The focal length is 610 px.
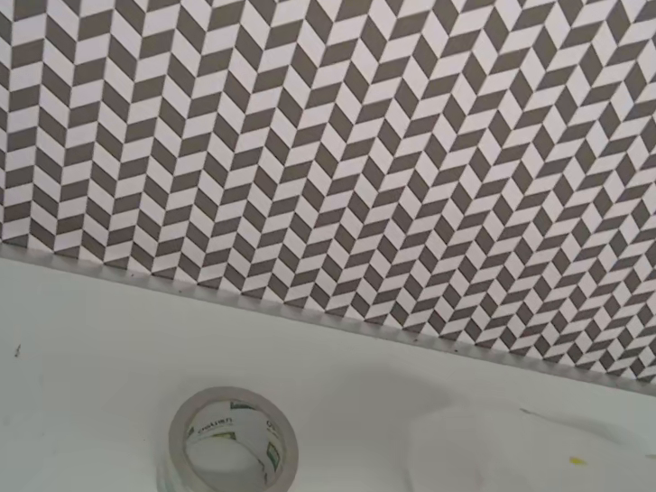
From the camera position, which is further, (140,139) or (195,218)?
(195,218)

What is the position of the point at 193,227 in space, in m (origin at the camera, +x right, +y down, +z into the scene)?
(-0.137, -0.017, 0.618)

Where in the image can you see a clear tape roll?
[231, 465]

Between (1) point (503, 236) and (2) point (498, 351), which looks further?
(2) point (498, 351)

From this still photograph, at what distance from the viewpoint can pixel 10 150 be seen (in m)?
0.543

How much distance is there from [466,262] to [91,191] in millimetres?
404

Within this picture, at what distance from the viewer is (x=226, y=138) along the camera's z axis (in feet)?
1.835

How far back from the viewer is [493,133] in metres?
0.586

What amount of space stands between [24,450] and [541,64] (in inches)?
20.94

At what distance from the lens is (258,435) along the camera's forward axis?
0.515m

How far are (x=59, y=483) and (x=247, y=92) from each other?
335mm

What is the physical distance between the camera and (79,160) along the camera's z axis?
556mm

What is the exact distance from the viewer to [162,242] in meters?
0.625

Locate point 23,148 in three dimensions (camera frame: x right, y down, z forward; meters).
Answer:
(-0.280, -0.083, 0.542)

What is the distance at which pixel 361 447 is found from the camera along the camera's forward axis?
0.584m

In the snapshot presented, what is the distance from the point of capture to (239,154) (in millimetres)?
571

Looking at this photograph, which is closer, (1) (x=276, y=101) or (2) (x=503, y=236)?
(1) (x=276, y=101)

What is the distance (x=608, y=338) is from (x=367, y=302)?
1.053 ft
